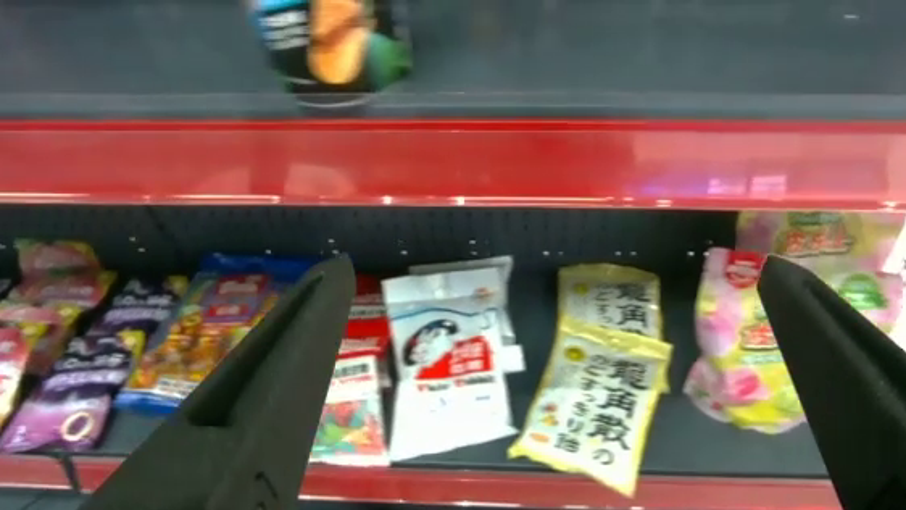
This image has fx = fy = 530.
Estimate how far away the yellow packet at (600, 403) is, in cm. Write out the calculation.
Actual size ≈ 12.8 cm
Edge pixels: (540, 384), (650, 420)
Apparent size = √((650 - 540)² + (420 - 384)²) = 116 px
Depth = focal length · actual size / apparent size = 530 · 12.8 / 116 = 58.5 cm
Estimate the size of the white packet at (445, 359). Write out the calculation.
Actual size ≈ 21.3 cm
Edge pixels: (438, 274), (453, 448)
Apparent size = √((453 - 438)² + (448 - 274)²) = 175 px
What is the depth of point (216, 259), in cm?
73.3
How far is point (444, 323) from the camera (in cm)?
63.6
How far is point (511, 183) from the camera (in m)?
0.27
